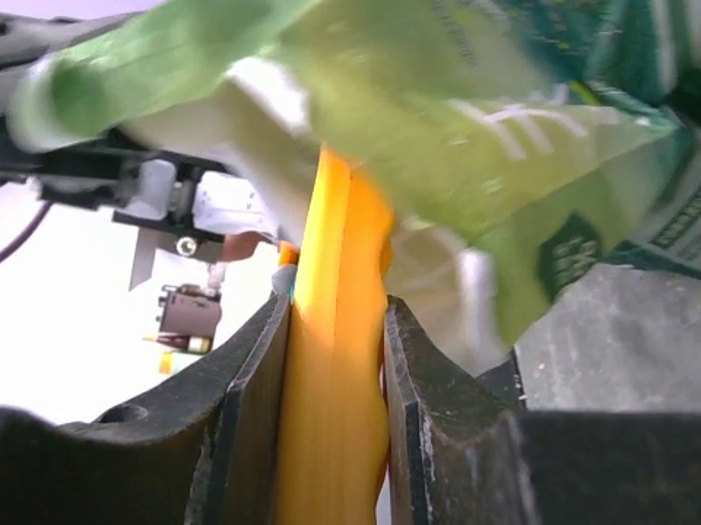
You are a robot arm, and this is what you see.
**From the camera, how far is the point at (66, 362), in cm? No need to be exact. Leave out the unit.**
274

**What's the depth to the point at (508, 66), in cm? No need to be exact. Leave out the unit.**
17

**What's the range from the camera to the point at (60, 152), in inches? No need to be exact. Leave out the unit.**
10

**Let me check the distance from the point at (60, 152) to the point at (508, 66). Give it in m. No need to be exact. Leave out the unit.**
0.21

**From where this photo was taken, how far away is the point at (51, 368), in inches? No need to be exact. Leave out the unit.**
107

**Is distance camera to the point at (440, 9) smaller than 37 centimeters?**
Yes.

